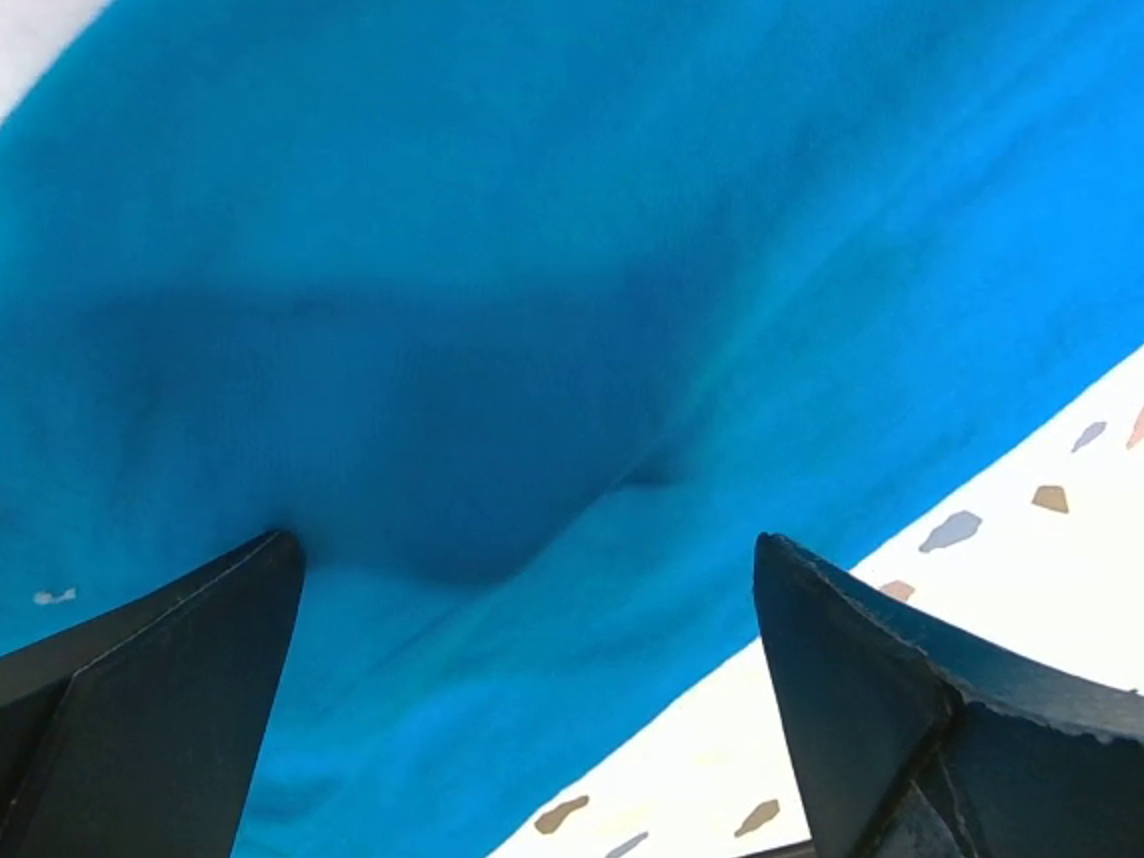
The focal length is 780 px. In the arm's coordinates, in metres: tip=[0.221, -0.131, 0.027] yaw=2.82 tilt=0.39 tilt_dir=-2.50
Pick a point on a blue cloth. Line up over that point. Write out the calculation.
Blue cloth: pixel (529, 271)
Where the gripper would land: (511, 504)
Offset right in the image ~ 0.005 m
Offset up in the image ~ 0.049 m
Image right, in the arm's axes = (cos(yaw), sin(yaw)) = (cos(2.82), sin(2.82)) = (-0.949, 0.316)
Image up, in the arm's axes = (-sin(yaw), cos(yaw)) = (-0.316, -0.949)
Move = offset right * image right + offset up * image up = 0.005 * (-0.949, 0.316) + 0.049 * (-0.316, -0.949) = (-0.020, -0.045) m
Target = tip + move = (0.221, -0.131) + (-0.020, -0.045) = (0.201, -0.176) m
Length of the move = sqrt((-0.020)**2 + (-0.045)**2) = 0.049 m
Already lined up (within 0.02 m)? 0.049 >= 0.02, so no
